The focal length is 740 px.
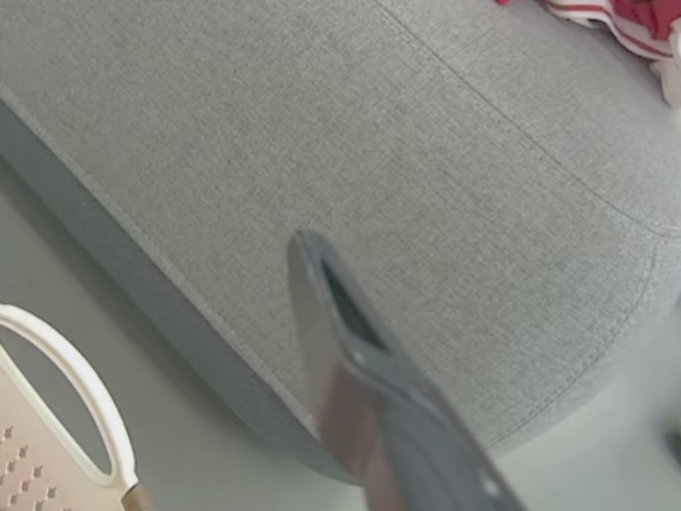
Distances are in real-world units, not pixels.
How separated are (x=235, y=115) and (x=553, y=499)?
0.52 metres

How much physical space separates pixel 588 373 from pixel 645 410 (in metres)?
0.61

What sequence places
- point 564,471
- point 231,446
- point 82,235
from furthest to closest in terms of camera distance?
point 564,471, point 231,446, point 82,235

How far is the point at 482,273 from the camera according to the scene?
410 mm

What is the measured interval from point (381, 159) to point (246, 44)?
9.6 cm

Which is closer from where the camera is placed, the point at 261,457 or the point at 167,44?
the point at 167,44

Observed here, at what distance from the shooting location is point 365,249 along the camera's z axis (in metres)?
0.42

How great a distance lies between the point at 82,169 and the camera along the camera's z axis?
0.47 meters

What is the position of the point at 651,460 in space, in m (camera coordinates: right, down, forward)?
(0.330, 0.224, 0.924)

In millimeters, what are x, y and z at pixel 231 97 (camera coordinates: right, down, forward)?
(-60, -90, 413)

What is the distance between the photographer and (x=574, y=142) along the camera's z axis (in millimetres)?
416

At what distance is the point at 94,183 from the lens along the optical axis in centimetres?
46.5

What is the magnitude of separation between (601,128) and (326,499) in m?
0.36

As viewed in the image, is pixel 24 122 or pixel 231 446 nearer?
pixel 24 122

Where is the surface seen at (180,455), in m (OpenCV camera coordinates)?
(-0.120, 0.154, 0.554)

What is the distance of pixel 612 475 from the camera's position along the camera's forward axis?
0.85m

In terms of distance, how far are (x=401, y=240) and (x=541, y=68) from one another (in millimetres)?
119

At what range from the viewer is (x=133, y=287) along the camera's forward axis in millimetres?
499

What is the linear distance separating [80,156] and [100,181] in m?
0.02

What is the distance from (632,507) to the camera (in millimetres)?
834

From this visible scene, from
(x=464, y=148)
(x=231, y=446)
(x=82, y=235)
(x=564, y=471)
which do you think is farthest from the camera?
(x=564, y=471)

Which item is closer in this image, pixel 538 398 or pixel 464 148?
pixel 464 148

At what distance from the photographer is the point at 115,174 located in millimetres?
456
